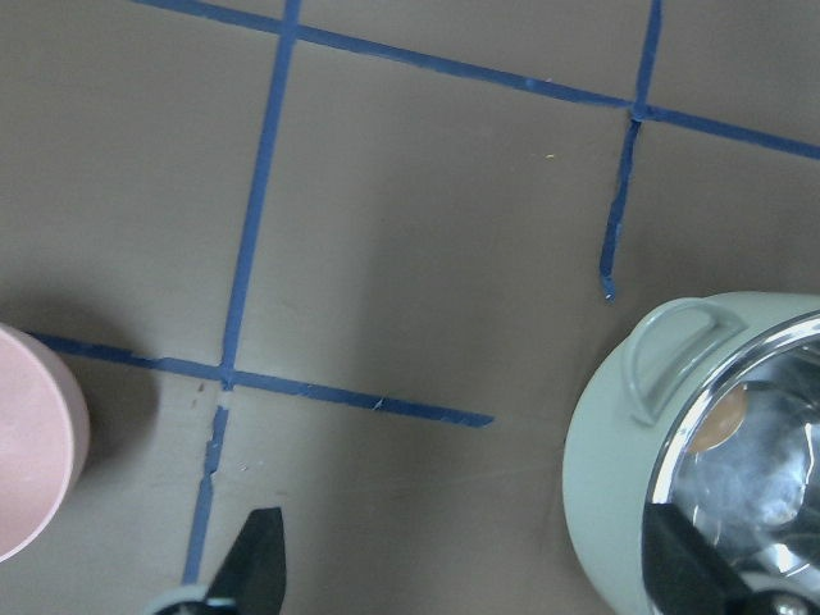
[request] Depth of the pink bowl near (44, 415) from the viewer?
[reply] About 39.0 centimeters from the camera.
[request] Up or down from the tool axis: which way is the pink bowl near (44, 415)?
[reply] You'd move down.
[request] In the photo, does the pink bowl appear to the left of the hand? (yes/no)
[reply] Yes.
